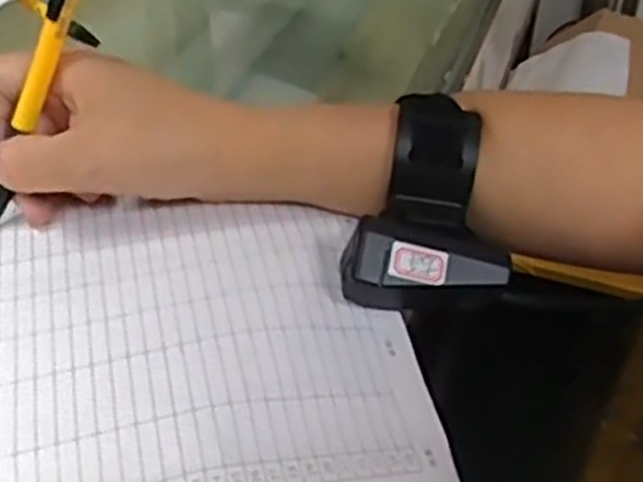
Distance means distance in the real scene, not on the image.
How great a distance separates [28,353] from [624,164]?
245 mm

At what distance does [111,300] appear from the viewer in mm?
352

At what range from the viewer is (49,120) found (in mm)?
382

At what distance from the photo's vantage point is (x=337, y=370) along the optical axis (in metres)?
0.334

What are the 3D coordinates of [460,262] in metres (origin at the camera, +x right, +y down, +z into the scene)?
(0.059, 0.009, 0.351)

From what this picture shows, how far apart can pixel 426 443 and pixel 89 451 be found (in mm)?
121

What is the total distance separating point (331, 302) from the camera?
0.358 meters

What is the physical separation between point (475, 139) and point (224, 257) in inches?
4.69

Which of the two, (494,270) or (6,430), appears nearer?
(6,430)

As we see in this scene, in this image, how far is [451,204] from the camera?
1.180ft

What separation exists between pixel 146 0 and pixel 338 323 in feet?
3.669

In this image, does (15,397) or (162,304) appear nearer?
(15,397)

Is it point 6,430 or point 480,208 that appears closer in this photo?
point 6,430

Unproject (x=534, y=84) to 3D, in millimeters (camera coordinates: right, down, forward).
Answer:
(224, -165, 864)

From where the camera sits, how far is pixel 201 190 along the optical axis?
378 mm

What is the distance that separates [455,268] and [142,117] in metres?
0.143

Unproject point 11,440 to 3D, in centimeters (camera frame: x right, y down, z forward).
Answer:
(-10.5, 6.8, 30.4)

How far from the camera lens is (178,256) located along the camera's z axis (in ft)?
1.214

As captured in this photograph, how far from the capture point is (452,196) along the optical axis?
0.358 m

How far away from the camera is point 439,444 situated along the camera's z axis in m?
0.322
